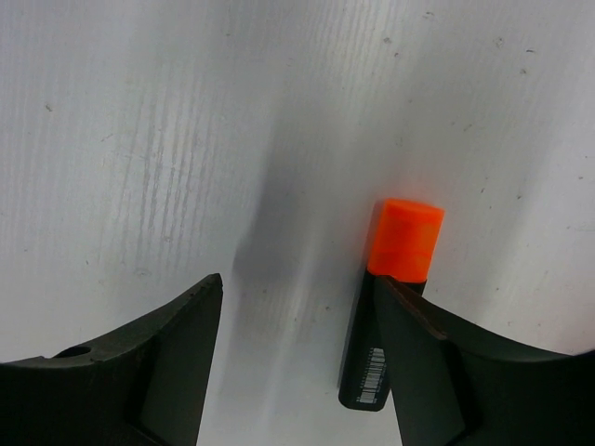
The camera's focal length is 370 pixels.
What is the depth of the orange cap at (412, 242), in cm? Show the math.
Real span: about 2.5 cm
Opposite edges: (375, 233), (433, 248)
Apparent span = sqrt((433 - 375)^2 + (248 - 233)^2) = 60 px
Distance from the camera = focal length * real span / apparent span = 370 * 2.5 / 60 = 15.4 cm
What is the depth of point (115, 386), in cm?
6.4
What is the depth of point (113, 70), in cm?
14.0
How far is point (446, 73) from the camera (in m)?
0.143
